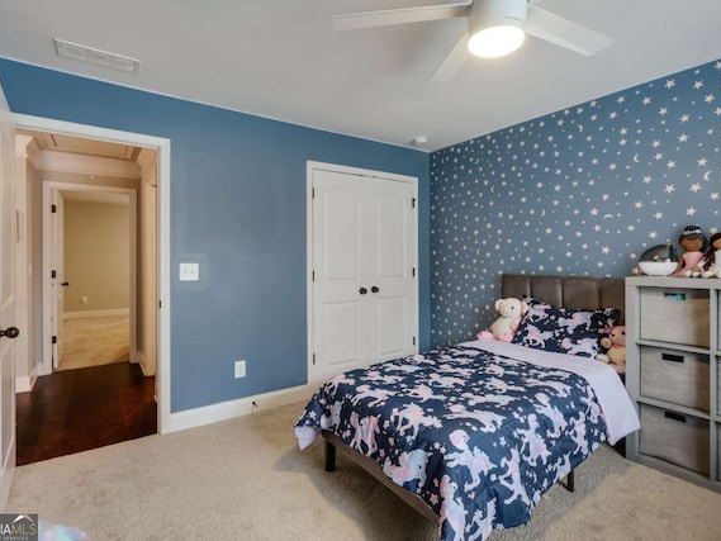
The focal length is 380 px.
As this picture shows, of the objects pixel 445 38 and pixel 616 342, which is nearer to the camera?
pixel 445 38

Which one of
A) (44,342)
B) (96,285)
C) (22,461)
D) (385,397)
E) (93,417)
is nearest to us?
(385,397)

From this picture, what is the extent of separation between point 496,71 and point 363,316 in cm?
231

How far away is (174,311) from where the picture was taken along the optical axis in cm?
279

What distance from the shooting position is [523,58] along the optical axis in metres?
2.23

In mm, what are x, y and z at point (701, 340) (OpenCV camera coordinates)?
(1862, 380, 2080)

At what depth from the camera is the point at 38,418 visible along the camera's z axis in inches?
118

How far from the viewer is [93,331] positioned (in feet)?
21.1

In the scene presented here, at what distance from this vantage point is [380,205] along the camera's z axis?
3835 millimetres

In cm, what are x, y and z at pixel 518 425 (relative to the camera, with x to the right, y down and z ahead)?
(67, 66, 163)

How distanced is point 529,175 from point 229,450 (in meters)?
3.12

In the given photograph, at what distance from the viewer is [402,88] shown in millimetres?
2598

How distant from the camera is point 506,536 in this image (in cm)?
169

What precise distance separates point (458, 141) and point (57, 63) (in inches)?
125

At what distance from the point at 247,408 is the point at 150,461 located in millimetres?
822

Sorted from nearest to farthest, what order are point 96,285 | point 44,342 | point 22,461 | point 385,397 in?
point 385,397, point 22,461, point 44,342, point 96,285

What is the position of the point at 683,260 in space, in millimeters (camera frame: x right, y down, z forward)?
(1994, -63, 2351)

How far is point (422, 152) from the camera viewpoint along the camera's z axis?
416 centimetres

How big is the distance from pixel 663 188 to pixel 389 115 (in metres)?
1.99

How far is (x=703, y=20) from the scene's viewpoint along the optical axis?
1.88 metres

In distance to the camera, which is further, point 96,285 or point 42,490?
point 96,285

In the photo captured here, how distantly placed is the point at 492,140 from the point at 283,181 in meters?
1.95

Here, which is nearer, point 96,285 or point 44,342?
point 44,342
